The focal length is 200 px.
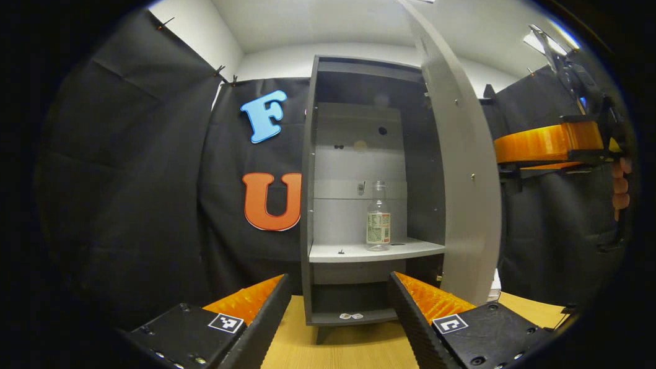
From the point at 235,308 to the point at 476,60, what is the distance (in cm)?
266.3

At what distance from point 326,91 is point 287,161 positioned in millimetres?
425

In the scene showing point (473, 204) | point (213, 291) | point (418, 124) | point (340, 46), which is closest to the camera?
point (473, 204)

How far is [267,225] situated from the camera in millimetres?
867

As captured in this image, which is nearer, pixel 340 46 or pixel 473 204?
pixel 473 204

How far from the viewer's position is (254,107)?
0.998 m

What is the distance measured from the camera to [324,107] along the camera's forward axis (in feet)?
2.508

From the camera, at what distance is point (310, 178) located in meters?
0.527

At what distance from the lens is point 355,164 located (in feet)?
2.405

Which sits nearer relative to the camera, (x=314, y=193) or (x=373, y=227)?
(x=373, y=227)

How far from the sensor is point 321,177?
723 mm

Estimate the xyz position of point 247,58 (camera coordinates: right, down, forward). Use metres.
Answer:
(-0.853, -1.443, 1.506)

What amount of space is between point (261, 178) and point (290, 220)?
26.8 cm

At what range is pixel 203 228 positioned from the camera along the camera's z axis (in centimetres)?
84.8

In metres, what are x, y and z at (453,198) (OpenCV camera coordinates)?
(0.293, 0.036, 0.397)

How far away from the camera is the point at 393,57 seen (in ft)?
4.700

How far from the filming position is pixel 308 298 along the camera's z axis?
15.71 inches

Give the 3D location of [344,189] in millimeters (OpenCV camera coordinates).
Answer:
(58, 19, 718)

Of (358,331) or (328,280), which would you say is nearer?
(358,331)

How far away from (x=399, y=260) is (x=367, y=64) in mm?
797

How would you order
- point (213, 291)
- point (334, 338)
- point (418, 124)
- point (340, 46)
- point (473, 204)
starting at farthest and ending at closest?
point (340, 46), point (213, 291), point (418, 124), point (334, 338), point (473, 204)

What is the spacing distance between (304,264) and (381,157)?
0.530 meters

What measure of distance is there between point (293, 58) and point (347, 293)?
1.984m
